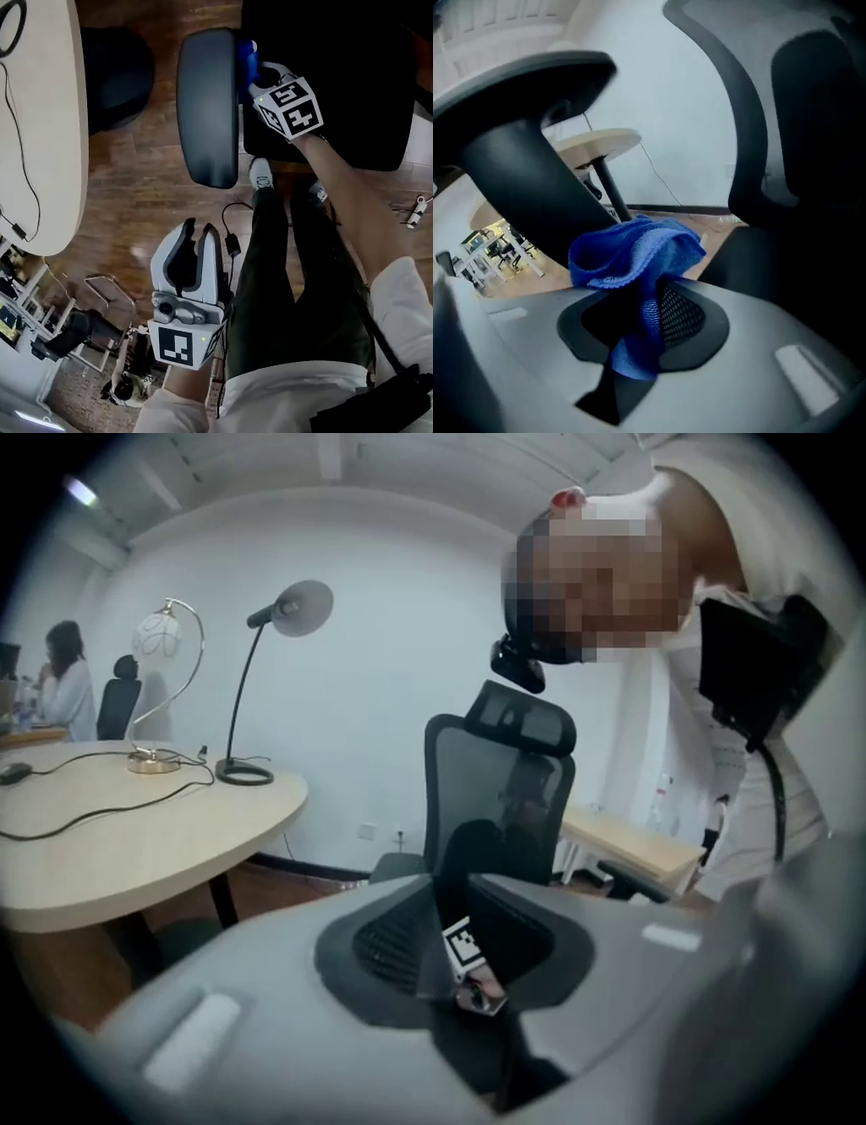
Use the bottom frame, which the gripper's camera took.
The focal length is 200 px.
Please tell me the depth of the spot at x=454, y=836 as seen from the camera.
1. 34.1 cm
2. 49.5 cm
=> 2
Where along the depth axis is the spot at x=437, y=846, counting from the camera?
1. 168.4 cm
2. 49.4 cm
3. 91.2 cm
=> 2
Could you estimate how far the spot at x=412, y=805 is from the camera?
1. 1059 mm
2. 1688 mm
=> 1
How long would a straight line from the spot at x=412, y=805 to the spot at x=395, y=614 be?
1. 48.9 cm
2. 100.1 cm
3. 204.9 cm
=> 2
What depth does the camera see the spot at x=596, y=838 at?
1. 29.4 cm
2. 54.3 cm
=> 2
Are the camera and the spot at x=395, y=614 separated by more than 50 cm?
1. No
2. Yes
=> 2
